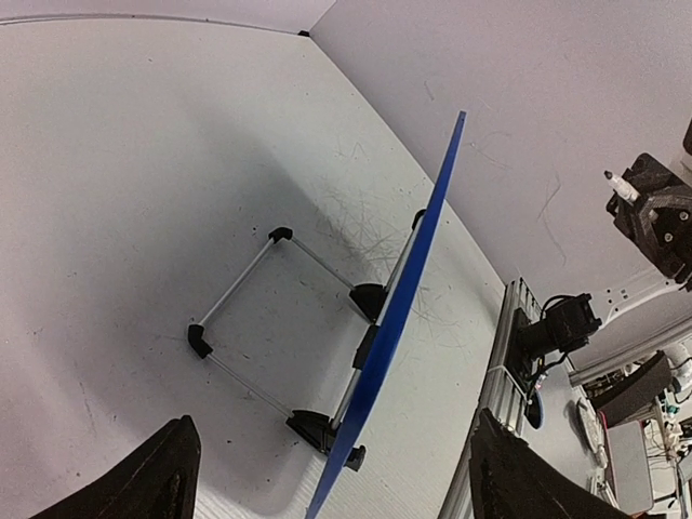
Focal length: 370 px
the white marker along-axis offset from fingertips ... 10.5 cm.
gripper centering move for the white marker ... Right by 16.4 cm, up by 5.0 cm.
